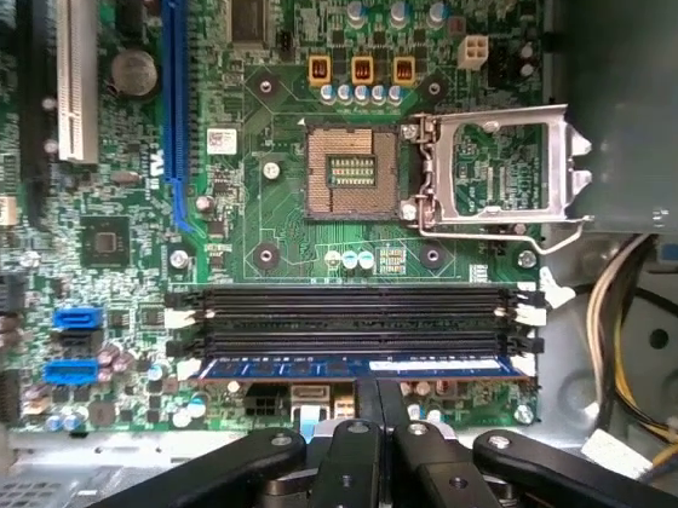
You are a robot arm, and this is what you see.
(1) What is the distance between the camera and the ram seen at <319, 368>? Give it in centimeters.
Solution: 20.3 cm
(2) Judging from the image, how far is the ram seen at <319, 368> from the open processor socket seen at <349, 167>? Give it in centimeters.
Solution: 8.8 cm
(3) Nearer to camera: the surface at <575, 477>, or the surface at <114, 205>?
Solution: the surface at <575, 477>
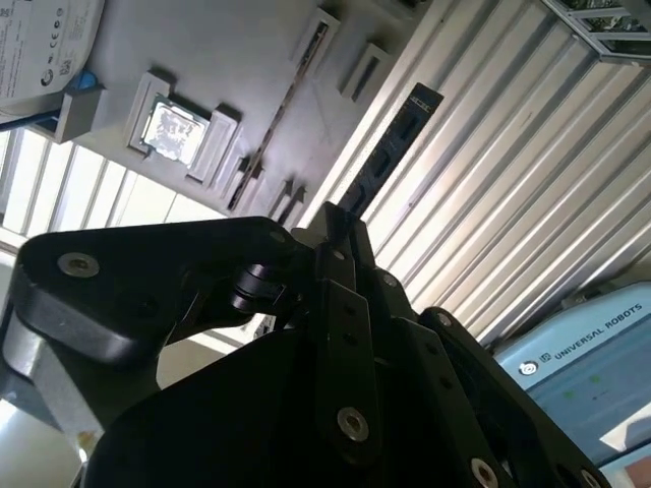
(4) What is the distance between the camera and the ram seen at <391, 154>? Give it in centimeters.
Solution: 13.9 cm
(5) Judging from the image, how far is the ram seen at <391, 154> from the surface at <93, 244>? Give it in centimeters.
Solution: 9.6 cm
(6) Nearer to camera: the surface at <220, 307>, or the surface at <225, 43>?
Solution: the surface at <220, 307>
